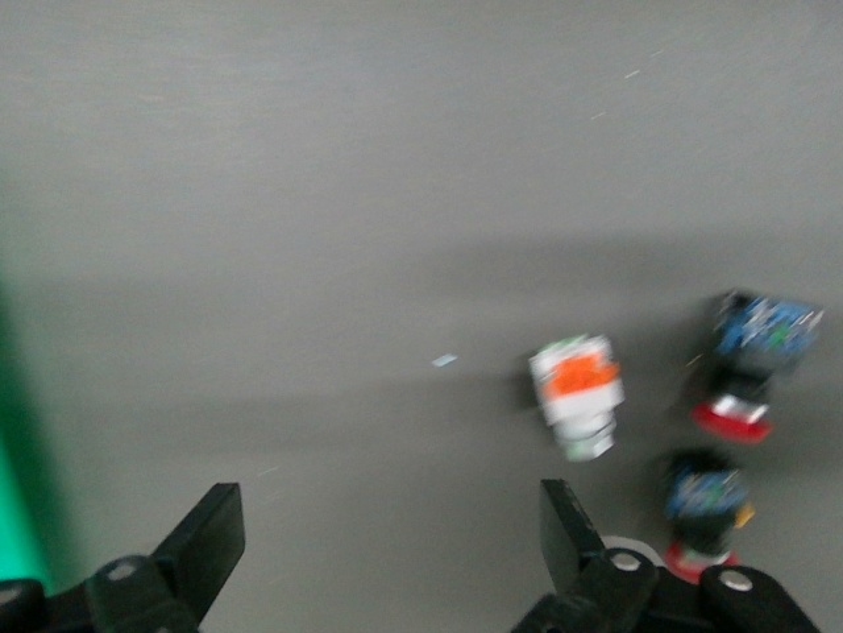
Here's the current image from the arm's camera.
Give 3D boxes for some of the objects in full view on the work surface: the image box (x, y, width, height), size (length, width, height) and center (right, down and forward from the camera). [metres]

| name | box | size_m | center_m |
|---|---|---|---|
| white orange bottle | [530, 335, 94, 127] | [0.071, 0.049, 0.025] | [0.094, 0.047, 0.290] |

